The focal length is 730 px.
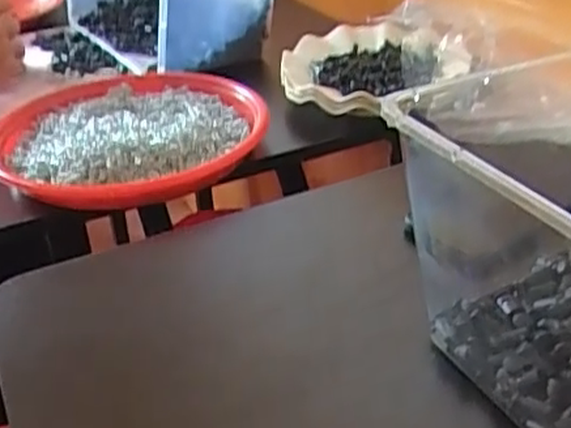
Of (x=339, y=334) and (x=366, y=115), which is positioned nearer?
(x=339, y=334)

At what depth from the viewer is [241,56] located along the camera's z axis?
865 millimetres

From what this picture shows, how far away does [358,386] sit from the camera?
0.406m

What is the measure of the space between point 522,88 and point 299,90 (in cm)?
20.7

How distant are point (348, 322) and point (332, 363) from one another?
1.27 inches

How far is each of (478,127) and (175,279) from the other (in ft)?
0.974

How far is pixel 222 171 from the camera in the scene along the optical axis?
60.4 cm

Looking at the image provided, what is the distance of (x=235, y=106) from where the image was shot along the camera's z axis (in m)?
0.715

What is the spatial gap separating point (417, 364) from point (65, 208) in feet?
1.037

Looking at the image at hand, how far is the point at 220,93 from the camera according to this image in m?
0.739

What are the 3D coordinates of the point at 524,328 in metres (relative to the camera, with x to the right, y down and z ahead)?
(0.130, 0.062, 0.395)

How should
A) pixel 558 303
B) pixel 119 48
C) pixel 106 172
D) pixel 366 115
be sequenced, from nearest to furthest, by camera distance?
1. pixel 558 303
2. pixel 106 172
3. pixel 366 115
4. pixel 119 48

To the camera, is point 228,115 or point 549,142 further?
point 228,115

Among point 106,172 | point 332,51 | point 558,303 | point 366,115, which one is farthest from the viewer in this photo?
point 332,51

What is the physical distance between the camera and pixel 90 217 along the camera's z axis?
60.1 cm

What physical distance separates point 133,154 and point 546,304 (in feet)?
1.134

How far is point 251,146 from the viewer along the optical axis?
62.7cm

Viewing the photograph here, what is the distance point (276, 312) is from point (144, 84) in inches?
15.03

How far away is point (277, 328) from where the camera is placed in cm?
44.8

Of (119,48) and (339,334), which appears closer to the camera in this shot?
(339,334)

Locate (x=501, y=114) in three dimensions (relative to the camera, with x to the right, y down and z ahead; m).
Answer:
(0.185, -0.086, 0.621)

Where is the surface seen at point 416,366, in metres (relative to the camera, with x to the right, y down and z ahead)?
(0.076, 0.088, 0.422)

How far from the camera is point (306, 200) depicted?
57.6cm
